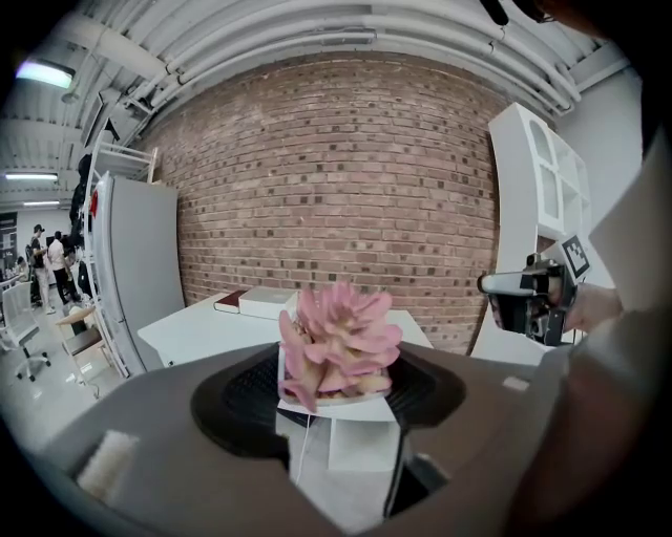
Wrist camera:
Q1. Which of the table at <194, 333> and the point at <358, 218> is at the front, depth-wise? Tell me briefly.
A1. Should be the table at <194, 333>.

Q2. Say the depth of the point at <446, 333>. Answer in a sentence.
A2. I'd say 82.4 cm.

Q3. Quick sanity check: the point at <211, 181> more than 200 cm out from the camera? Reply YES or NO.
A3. NO

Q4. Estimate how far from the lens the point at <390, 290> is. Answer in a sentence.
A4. The depth is 82.5 cm.

